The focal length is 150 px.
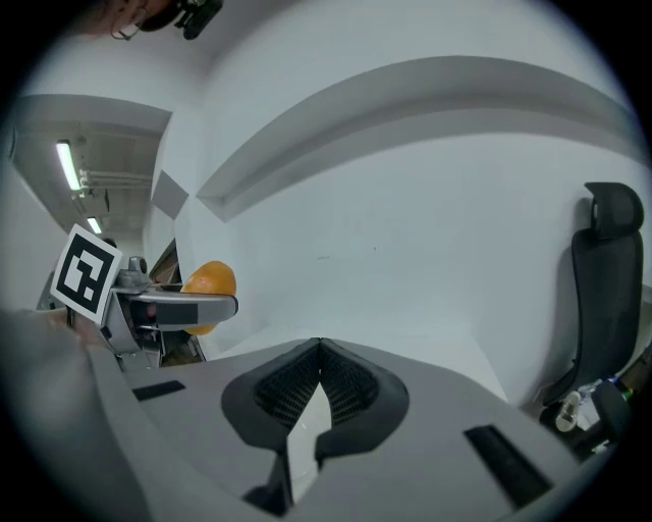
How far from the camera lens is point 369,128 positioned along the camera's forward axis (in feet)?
1.245

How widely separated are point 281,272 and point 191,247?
508mm

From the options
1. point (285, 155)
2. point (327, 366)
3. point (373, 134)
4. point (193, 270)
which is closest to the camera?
point (327, 366)

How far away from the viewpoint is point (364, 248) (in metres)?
0.445

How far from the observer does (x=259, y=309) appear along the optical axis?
701mm

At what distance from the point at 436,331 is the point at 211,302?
536 millimetres

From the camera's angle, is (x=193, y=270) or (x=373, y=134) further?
(x=193, y=270)

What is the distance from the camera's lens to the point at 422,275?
38.2cm

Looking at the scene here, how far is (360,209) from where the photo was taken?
1.422 ft

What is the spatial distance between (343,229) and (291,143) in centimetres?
37.7

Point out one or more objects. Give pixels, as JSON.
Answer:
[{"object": "chair", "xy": [607, 285]}]

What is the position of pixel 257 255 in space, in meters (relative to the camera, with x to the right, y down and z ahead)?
(-0.302, -0.023, 0.651)

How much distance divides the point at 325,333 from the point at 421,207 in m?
0.514

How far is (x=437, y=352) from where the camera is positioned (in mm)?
312

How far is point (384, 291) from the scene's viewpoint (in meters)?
0.435

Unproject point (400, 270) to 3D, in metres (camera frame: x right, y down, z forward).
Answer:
(0.213, 0.029, 0.407)

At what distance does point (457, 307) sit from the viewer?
0.345 m

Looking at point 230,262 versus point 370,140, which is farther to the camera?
point 230,262
